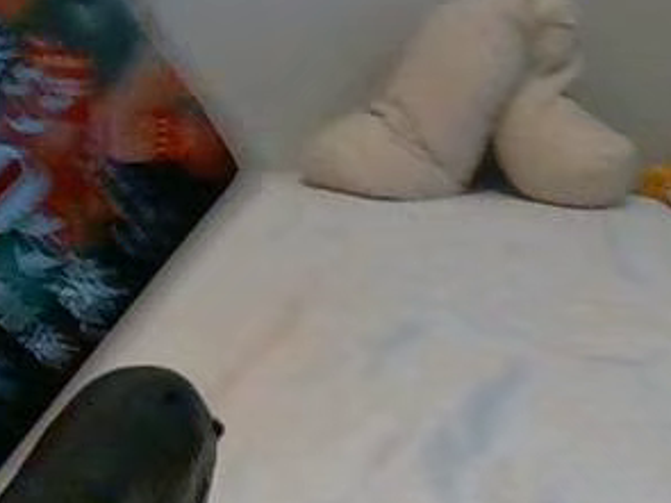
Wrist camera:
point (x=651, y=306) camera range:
85 centimeters
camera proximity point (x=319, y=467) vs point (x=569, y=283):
point (x=319, y=467)
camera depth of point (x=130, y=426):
9 centimeters
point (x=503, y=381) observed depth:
67 centimeters
